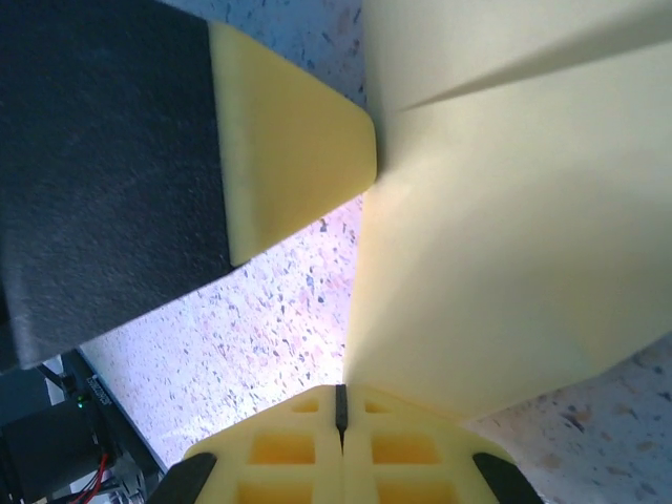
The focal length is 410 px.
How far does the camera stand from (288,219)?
6.7 centimetres

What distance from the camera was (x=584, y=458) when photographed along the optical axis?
73 millimetres

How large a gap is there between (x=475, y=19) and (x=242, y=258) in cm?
5.6

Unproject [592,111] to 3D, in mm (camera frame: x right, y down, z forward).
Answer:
(38, -22, 61)

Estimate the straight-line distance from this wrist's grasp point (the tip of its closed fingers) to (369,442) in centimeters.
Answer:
2.7

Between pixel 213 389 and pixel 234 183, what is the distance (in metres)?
0.146

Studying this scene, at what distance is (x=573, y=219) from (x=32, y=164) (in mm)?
79

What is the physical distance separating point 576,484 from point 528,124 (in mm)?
66

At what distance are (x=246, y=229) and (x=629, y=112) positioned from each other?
0.058 m

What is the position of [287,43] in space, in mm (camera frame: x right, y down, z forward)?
(-13, -53, 103)

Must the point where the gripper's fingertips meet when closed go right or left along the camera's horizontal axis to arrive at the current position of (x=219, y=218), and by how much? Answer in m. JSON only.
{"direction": "left", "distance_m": 0.019}

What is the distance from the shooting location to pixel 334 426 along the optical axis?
0.071 meters

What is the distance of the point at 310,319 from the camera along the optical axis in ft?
0.398

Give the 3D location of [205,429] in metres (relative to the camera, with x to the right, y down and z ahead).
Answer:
(-0.065, 0.085, 0.200)

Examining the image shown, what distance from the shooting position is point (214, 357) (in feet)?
0.571

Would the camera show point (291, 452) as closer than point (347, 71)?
Yes

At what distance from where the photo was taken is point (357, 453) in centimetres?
6.3

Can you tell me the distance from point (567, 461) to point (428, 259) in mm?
45

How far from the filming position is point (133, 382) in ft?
0.897

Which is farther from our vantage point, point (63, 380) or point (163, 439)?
point (63, 380)

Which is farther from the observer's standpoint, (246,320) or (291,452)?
(246,320)

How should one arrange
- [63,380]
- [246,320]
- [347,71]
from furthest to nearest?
[63,380] > [246,320] > [347,71]

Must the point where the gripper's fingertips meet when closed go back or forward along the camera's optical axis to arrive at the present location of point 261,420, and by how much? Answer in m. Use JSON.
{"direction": "back", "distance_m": 0.020}

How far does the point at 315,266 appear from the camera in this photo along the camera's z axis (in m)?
0.114

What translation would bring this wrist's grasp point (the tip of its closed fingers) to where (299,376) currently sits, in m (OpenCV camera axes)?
(-0.013, 0.004, 0.039)

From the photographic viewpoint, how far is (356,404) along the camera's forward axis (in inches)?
3.13

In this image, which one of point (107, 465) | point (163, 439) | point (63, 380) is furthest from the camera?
point (63, 380)
